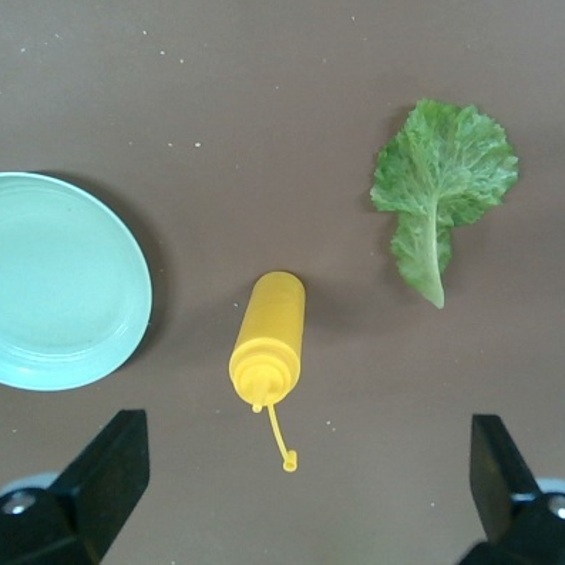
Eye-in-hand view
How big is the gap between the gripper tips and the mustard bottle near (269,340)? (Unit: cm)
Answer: Approximately 20.3 cm
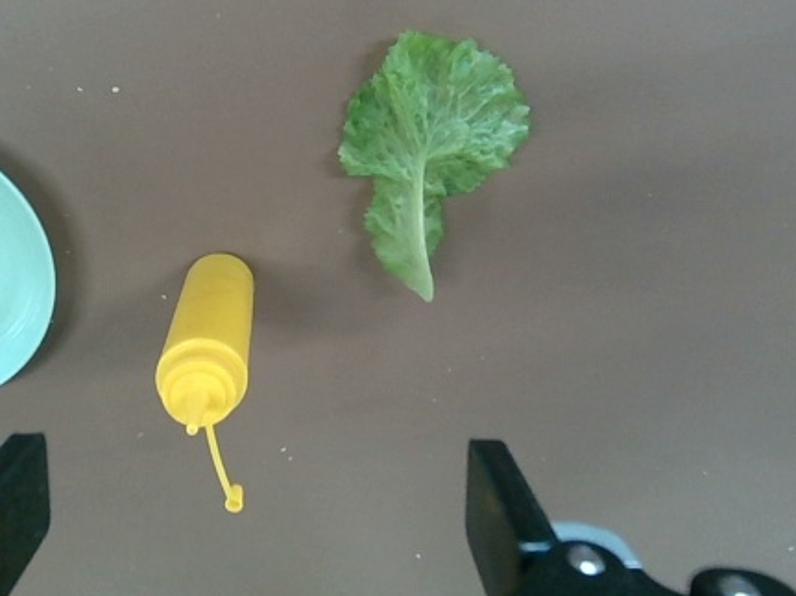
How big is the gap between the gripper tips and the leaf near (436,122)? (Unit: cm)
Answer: Approximately 32.7 cm
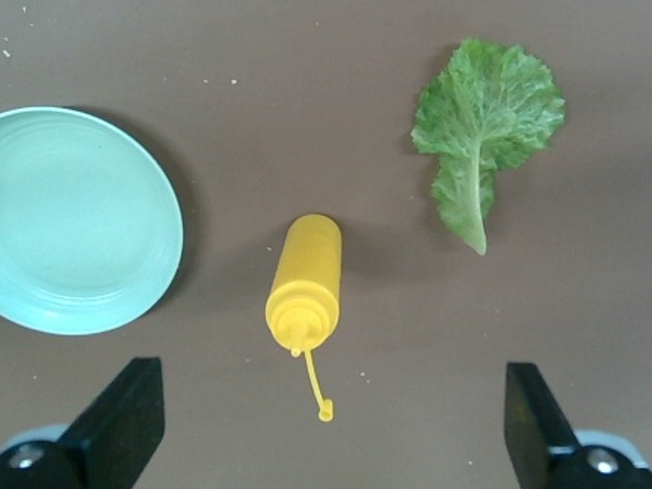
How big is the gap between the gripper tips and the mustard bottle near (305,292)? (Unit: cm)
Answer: Approximately 20.7 cm
